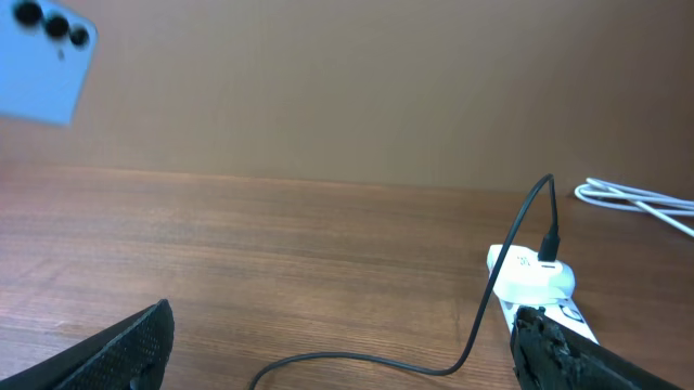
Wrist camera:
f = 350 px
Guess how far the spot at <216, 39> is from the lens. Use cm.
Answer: 56.8 centimeters
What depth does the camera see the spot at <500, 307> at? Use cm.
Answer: 36.4 centimeters
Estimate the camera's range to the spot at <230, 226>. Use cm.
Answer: 50.1 centimeters
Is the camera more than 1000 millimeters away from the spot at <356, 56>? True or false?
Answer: False
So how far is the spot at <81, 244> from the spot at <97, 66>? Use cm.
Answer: 34.2 centimeters
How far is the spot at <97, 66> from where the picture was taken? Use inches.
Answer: 24.1 inches
